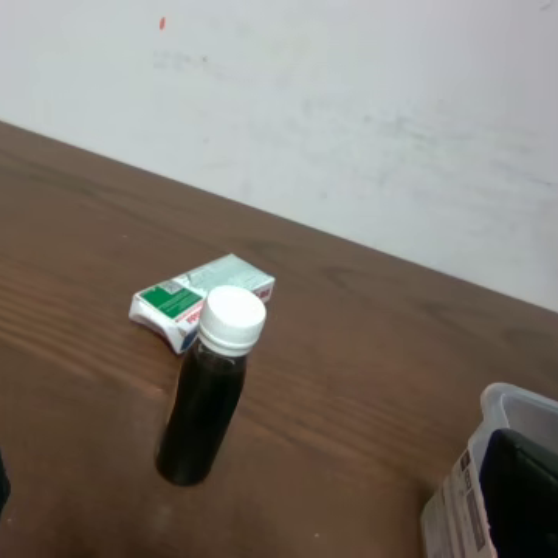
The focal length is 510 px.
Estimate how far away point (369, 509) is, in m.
0.299
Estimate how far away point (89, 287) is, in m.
0.402
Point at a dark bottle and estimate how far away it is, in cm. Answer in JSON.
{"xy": [233, 315], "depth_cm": 23.0}
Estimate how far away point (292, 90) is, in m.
0.548
